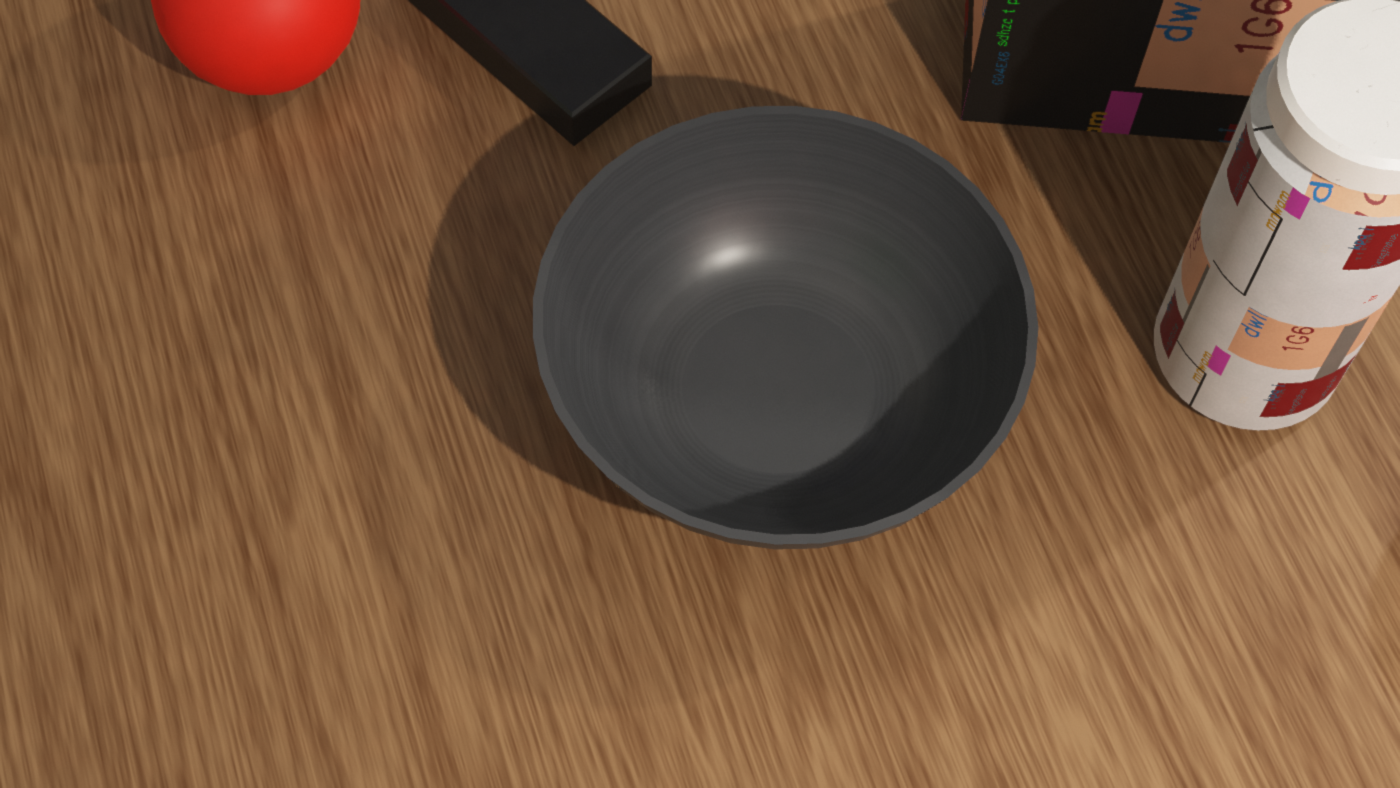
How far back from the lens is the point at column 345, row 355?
661 millimetres
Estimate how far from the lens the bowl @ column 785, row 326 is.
664 millimetres
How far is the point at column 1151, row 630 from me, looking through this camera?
622 millimetres
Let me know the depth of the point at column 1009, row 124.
706 millimetres
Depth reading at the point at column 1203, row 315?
614 millimetres
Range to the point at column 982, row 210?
631 millimetres
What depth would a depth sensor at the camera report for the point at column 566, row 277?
629 millimetres
